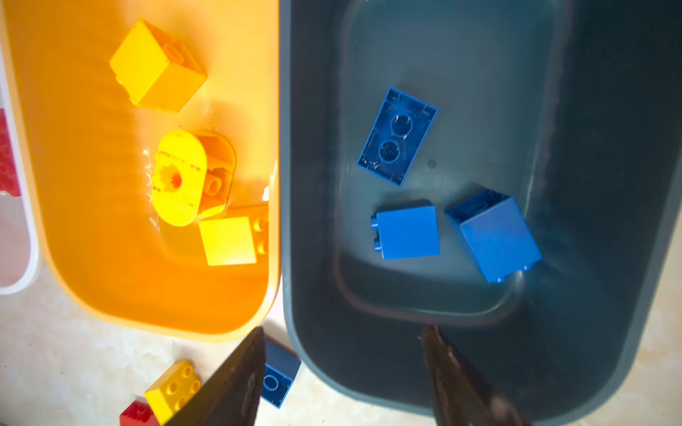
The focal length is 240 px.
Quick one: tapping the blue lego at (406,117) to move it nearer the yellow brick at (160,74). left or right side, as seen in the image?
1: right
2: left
1
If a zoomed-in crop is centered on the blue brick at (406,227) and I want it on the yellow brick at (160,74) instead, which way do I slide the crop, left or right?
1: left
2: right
1
